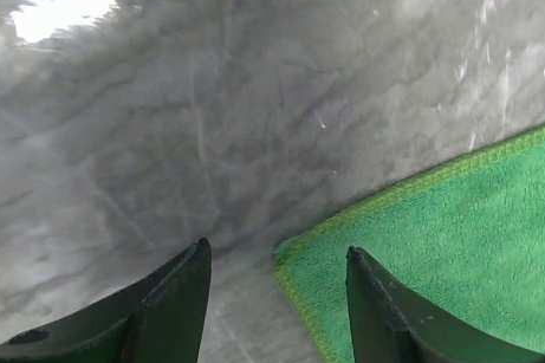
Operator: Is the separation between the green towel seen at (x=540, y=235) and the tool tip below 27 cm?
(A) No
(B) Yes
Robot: B
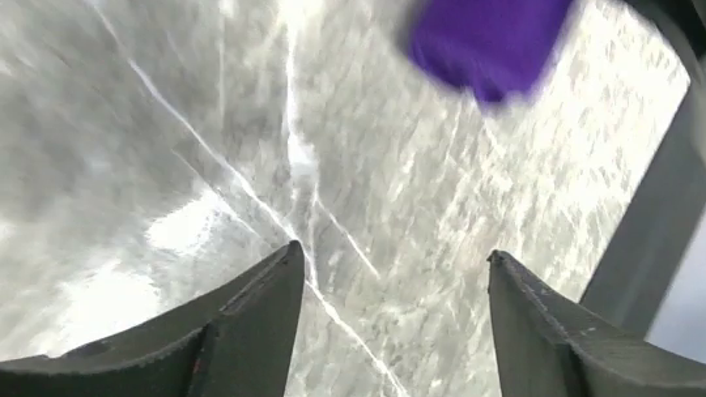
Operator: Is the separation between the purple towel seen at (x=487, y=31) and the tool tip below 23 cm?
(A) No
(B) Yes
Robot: B
